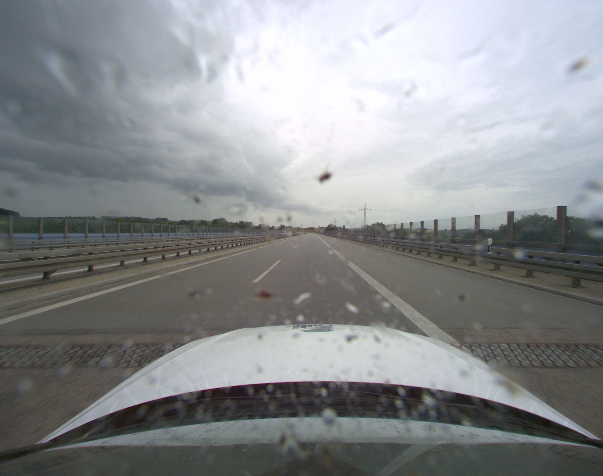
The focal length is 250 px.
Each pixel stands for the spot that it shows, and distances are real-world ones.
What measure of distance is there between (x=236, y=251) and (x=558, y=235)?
716 inches

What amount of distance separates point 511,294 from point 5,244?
29291 mm

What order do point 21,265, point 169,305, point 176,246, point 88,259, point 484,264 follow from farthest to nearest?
1. point 176,246
2. point 484,264
3. point 88,259
4. point 21,265
5. point 169,305

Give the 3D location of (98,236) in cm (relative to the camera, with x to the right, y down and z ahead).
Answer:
(-2092, -23, 2644)

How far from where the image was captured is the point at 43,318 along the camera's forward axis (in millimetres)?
4738

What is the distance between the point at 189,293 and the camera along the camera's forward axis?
640cm

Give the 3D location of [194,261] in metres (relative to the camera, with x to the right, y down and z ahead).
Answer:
(-5.56, 1.20, 13.24)

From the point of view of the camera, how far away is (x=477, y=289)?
615 centimetres

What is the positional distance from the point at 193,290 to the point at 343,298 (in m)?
3.88

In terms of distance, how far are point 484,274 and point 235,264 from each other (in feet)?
32.7

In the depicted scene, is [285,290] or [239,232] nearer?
[285,290]

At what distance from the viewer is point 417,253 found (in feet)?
51.2

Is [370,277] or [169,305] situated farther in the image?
[370,277]

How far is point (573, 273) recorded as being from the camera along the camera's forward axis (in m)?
5.89

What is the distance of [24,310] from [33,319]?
91 centimetres

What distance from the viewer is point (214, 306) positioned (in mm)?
5225

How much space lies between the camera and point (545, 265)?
21.9 ft

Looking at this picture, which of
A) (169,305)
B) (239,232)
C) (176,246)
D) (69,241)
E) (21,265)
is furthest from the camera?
(239,232)

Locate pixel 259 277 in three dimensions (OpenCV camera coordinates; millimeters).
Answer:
(-1371, 1300, 8382)

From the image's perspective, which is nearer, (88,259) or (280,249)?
(88,259)

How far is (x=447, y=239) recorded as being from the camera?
14.4 meters

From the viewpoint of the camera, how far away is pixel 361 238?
32808 millimetres

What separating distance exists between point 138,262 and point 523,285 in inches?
538
